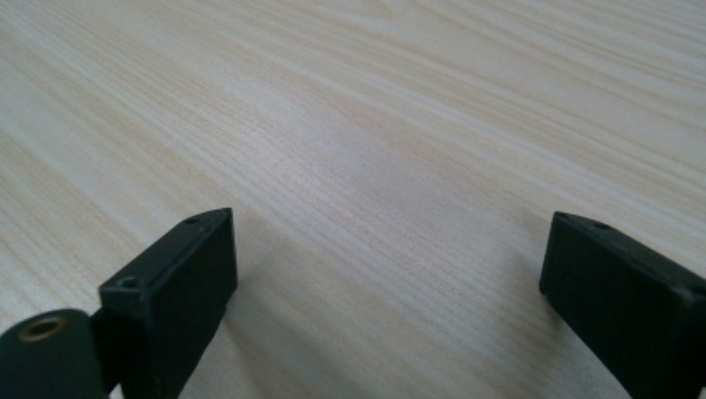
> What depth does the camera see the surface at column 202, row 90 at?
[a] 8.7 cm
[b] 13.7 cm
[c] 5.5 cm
b
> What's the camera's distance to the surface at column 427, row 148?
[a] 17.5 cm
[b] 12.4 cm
b
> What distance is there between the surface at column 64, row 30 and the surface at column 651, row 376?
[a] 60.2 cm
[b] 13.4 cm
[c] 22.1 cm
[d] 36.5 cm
c
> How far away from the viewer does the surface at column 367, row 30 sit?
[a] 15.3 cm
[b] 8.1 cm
a
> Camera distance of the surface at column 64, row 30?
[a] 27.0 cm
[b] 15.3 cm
b
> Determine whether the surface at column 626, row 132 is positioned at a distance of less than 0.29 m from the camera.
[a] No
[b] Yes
b
